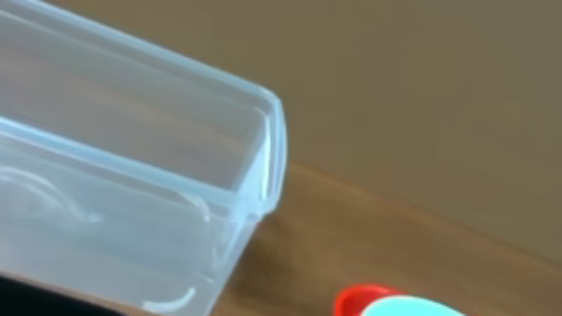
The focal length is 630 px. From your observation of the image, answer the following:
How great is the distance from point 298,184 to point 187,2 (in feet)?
0.632

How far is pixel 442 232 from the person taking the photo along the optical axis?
612 millimetres

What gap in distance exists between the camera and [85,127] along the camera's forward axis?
493 millimetres

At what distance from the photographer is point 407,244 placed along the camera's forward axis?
563 millimetres

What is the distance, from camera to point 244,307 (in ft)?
1.318

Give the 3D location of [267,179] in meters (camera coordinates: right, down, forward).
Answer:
(-0.007, 0.013, 0.366)

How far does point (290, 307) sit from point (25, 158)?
0.197 meters

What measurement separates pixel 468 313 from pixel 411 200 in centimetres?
16.7

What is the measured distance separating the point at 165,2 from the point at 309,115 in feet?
0.547

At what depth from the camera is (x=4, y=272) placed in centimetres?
35.2

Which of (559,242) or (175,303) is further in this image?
(559,242)

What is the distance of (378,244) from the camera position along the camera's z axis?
0.542 metres

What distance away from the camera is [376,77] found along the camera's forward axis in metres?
0.593

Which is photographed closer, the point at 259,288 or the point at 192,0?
the point at 259,288

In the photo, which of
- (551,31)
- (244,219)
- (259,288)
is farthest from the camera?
(551,31)

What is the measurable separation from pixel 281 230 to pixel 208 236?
6.92 inches

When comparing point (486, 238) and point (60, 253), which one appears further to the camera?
point (486, 238)

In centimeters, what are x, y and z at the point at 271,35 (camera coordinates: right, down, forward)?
(-0.7, -11.2, 58.6)

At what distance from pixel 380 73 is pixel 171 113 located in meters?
0.211

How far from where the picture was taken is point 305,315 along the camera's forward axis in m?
0.417

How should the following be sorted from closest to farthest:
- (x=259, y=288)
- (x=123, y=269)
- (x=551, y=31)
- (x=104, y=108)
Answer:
(x=123, y=269), (x=259, y=288), (x=104, y=108), (x=551, y=31)

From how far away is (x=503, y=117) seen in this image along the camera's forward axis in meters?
0.598

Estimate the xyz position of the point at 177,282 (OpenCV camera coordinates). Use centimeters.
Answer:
(-5.7, 7.0, 35.2)
